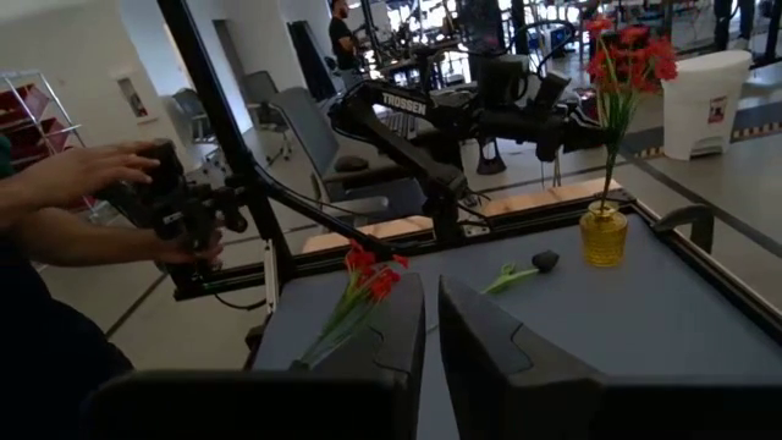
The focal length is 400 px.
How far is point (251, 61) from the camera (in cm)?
488.0
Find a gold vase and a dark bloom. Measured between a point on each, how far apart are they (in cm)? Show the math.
Gold vase: pixel (604, 221), depth ≈ 64.6 cm
Dark bloom: pixel (544, 260), depth ≈ 68.5 cm
Offset across the image ≈ 10.8 cm
Depth offset = 68.5 - 64.6 = 3.9 cm
Straight-line distance = √(offset across the image² + depth offset²) = √(10.8² + 3.9²) = 11.5 cm
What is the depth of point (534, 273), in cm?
69.6
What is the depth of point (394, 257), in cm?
78.4
